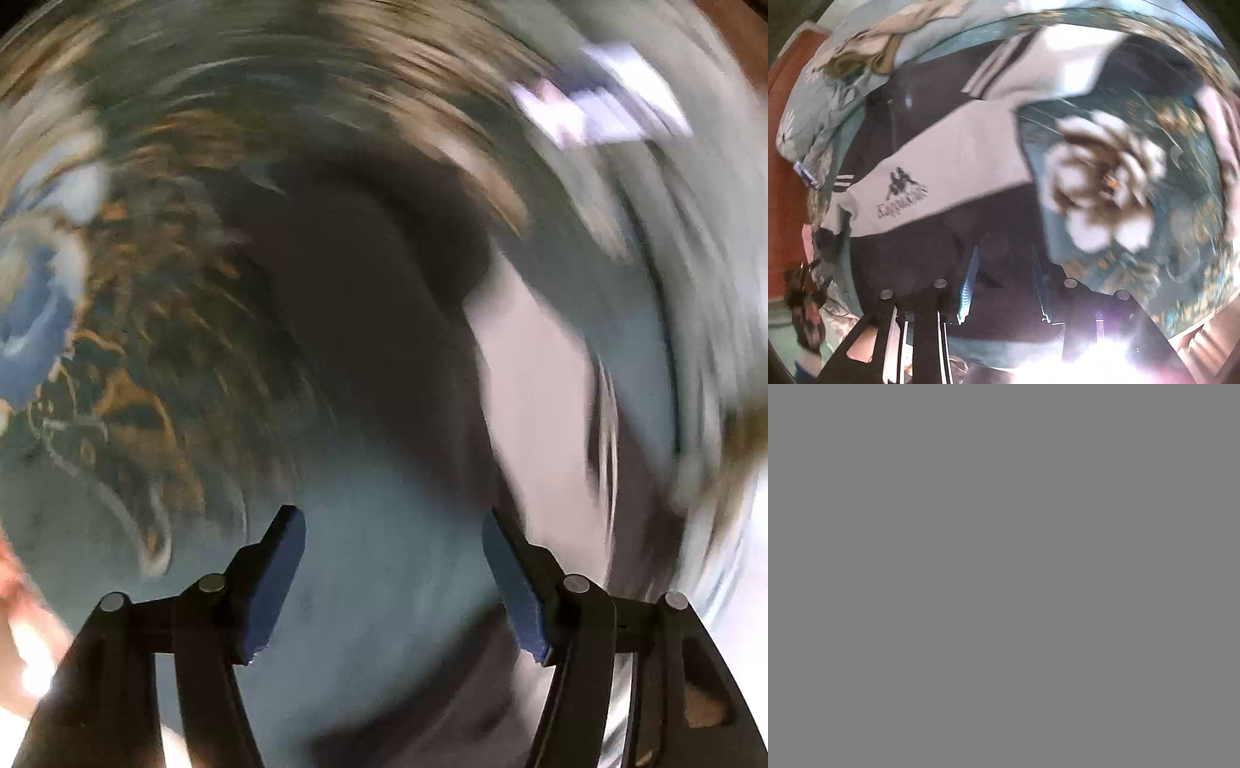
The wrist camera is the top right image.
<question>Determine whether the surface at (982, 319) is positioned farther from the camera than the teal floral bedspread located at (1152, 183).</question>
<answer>Yep.</answer>
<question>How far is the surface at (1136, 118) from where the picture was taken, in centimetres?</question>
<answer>15.8 centimetres.</answer>
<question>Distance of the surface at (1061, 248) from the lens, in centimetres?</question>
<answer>18.4 centimetres.</answer>
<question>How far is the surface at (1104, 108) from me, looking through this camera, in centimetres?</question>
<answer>17.1 centimetres.</answer>
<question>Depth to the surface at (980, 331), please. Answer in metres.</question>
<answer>0.196 metres.</answer>
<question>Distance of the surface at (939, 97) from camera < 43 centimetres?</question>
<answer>Yep.</answer>
